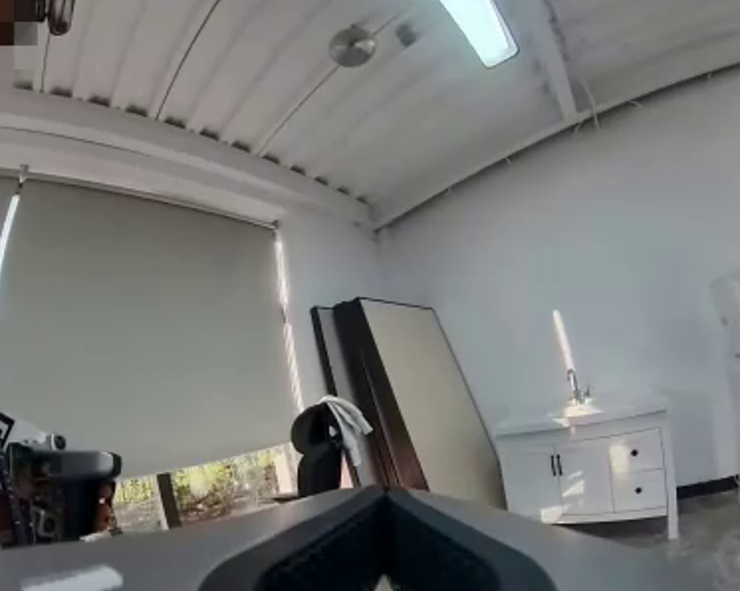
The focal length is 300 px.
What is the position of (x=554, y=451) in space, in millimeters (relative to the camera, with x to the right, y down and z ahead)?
(1062, 875, 1393)

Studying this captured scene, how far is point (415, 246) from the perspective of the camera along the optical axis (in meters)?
2.875

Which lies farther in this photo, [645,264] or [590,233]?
[590,233]

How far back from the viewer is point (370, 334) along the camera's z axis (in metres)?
1.891

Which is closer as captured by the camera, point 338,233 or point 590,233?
point 590,233

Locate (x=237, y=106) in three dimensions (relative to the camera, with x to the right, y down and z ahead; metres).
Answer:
(-0.842, -1.212, 1.722)

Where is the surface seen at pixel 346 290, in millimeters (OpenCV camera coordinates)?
(-200, -43, 2514)

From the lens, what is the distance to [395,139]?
225.6 cm

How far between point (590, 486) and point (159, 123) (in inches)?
133.42

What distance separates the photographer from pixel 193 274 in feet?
5.973

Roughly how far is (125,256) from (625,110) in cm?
355.0

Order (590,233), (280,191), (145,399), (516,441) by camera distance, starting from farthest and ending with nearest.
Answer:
(280,191), (590,233), (516,441), (145,399)

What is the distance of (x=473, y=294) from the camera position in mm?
2411

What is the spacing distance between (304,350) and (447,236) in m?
1.580

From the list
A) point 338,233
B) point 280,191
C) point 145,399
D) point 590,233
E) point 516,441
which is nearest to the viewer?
point 145,399

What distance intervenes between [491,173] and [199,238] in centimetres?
233.5

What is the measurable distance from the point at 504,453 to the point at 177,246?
2.457 metres

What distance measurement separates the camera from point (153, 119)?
1.601 meters

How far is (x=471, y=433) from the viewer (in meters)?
1.989

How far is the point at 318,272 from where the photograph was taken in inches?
93.58

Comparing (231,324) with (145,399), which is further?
(231,324)

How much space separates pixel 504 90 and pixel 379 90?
88.2cm

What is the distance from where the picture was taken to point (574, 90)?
1.738 metres
